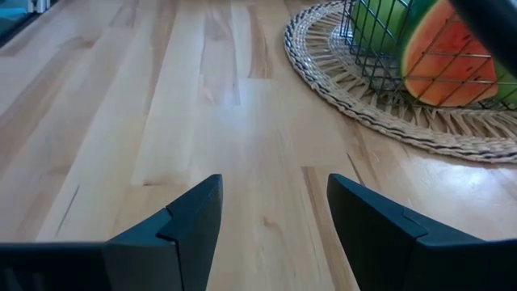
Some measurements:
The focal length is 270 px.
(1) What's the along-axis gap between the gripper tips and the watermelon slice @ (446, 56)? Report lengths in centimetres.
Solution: 14.1 cm
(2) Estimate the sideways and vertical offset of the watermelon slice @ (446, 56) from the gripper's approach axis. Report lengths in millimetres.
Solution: 153 mm to the right; 50 mm up
